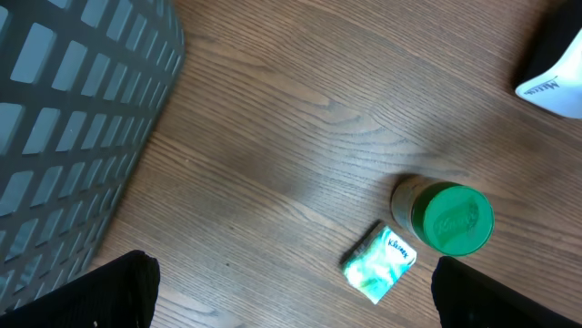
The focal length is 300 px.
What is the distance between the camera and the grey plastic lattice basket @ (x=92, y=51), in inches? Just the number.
6.3
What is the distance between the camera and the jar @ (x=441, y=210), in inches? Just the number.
10.3
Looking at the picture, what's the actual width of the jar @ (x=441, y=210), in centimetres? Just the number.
6.0
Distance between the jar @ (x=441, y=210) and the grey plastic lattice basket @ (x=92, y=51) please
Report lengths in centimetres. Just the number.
28.3
